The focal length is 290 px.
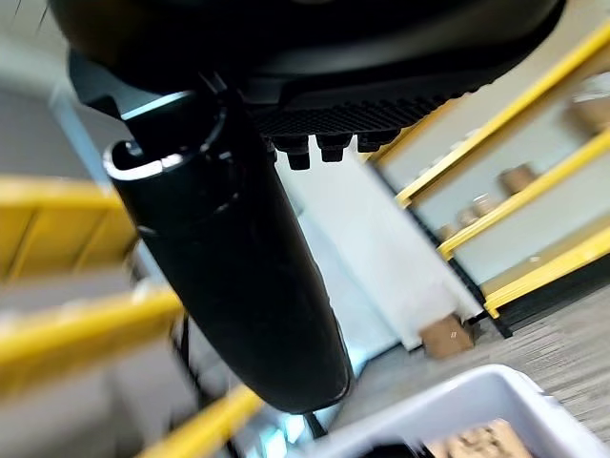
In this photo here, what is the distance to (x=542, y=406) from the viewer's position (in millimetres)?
264

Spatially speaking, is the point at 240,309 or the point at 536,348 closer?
the point at 240,309

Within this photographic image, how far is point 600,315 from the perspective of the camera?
106.0 cm

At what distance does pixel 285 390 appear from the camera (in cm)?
7.9

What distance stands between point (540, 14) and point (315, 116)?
41mm

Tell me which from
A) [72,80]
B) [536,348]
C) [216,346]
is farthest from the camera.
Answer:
[536,348]

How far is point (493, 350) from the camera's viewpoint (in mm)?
1372

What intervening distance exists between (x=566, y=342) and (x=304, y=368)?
1450 millimetres

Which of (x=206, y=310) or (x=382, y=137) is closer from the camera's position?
(x=206, y=310)

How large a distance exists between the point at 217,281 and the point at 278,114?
3.8 centimetres

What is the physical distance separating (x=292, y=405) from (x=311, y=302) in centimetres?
3.7

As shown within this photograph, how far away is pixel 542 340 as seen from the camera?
118.4 centimetres

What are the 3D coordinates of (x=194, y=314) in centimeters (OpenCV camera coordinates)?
(-2.5, 1.8, 6.5)

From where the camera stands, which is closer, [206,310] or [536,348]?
[206,310]

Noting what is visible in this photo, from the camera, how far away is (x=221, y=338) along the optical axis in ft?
0.222

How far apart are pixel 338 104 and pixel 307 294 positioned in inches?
1.64

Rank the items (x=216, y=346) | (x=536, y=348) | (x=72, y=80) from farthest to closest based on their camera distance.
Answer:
(x=536, y=348) > (x=216, y=346) > (x=72, y=80)

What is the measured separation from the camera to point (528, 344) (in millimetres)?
1228

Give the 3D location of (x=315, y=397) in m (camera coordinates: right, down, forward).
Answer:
(0.003, 0.046, 0.082)

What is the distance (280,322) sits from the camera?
0.066 m

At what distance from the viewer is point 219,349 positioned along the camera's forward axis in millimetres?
71

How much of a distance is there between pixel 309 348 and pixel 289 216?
0.114ft

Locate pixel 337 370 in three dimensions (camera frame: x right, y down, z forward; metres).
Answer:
(0.010, 0.039, 0.082)
